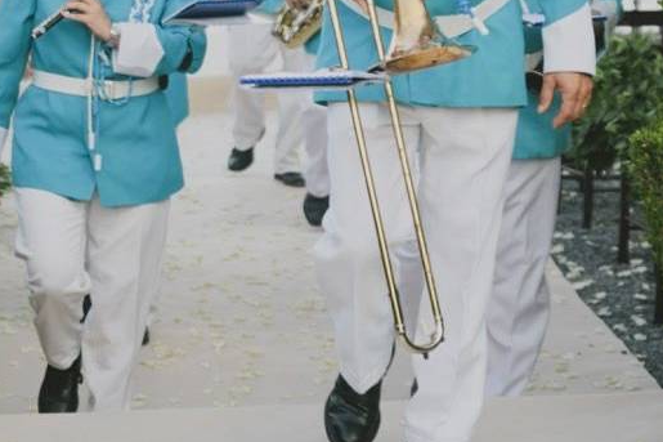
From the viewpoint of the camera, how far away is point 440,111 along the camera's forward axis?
5.24 m

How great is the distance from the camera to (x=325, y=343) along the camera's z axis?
29.5ft

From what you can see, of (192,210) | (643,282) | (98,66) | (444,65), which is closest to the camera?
(444,65)

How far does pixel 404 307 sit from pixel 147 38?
1.18m

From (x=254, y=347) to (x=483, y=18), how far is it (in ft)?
12.4

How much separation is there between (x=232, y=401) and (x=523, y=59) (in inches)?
123

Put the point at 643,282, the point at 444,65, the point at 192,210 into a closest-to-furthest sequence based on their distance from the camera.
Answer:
the point at 444,65 → the point at 643,282 → the point at 192,210

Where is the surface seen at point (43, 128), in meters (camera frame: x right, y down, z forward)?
(-0.89, -0.28, 6.61)

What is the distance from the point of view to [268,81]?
4.45 metres

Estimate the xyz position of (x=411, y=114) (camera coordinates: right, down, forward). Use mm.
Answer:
(195, -260, 5262)

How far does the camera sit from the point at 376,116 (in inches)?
206

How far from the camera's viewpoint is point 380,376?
536cm

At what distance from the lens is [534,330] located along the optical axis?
7.11 metres

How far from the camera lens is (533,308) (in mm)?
7095

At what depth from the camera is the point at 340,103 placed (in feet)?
17.2

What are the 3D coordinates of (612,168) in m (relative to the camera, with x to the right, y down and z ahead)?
(1.42, -0.27, 10.92)

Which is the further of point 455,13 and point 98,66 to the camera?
point 98,66

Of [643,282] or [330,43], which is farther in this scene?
[643,282]

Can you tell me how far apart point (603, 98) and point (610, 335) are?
1.66m

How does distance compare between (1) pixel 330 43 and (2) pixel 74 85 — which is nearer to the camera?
(1) pixel 330 43

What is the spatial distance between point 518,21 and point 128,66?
1549mm

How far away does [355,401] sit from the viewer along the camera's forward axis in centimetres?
541

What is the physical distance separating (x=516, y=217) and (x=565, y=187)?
17.6 ft
